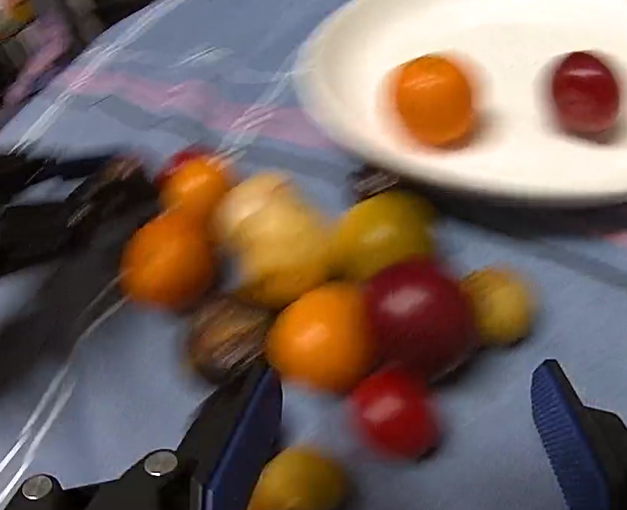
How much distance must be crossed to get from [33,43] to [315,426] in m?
2.416

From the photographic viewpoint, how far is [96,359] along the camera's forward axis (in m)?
0.217

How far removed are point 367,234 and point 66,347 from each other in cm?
18.0

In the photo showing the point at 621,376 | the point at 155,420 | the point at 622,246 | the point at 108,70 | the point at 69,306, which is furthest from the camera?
the point at 108,70

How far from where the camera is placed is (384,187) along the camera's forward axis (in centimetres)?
19.4

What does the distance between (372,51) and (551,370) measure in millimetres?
243

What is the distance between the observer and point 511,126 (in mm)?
211

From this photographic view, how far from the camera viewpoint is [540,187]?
0.146m

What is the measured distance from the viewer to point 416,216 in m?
0.169

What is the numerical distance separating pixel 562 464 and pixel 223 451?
0.070 meters

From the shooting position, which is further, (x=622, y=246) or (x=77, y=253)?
(x=77, y=253)

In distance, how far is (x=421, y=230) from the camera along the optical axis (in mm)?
167

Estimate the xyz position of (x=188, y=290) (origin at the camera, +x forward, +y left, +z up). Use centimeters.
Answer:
(20.1, 5.6, -1.5)

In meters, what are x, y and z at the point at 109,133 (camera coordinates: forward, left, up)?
(0.353, 0.173, 0.097)

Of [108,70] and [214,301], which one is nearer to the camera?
[214,301]

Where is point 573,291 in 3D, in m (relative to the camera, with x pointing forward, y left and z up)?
(0.155, -0.097, -0.014)

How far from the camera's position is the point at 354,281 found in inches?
6.98

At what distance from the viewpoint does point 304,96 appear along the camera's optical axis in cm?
28.6

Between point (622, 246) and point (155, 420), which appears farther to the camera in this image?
point (155, 420)

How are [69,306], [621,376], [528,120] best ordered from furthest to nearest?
[69,306] → [528,120] → [621,376]

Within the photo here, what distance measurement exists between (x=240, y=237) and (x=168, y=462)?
136mm

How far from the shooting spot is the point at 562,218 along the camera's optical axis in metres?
0.173

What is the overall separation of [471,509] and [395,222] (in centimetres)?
10.4
